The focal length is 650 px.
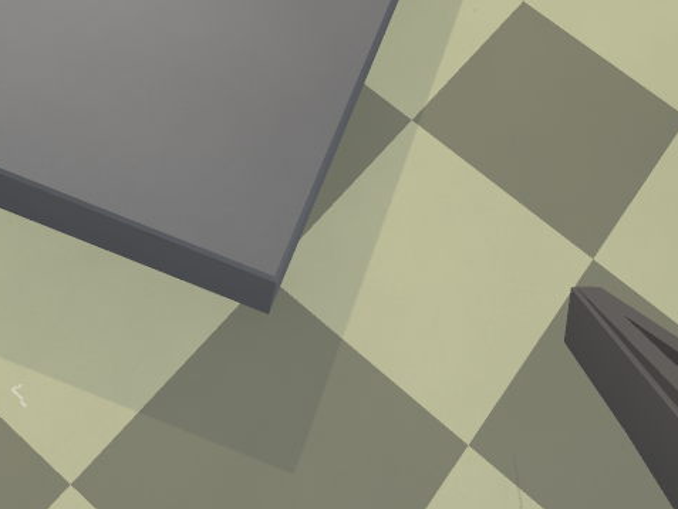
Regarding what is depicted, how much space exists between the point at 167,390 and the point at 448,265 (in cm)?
6.9

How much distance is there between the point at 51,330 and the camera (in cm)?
13.5

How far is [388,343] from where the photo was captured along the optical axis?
0.480ft

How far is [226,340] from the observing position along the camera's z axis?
0.461ft

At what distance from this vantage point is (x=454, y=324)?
151 mm

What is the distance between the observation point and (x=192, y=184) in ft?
0.41

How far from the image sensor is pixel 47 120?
12.6 centimetres

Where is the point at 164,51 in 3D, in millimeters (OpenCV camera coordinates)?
(-37, -43, 136)

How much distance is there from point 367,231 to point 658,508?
0.09m

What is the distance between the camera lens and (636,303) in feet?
0.53

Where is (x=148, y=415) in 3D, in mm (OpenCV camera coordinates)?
(-38, 32, 133)

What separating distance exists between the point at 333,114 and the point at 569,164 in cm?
7.1

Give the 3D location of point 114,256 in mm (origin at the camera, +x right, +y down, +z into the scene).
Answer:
(-49, 0, 143)

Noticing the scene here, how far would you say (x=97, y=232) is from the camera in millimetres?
133

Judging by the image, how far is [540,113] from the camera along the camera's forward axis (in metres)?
0.18
